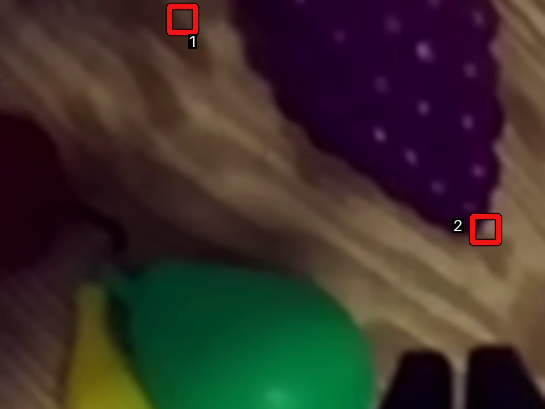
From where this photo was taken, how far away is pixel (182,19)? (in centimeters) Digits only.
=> 34.4
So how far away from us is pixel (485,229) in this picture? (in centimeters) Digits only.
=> 35.6
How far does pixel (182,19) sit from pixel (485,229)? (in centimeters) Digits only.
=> 12.8
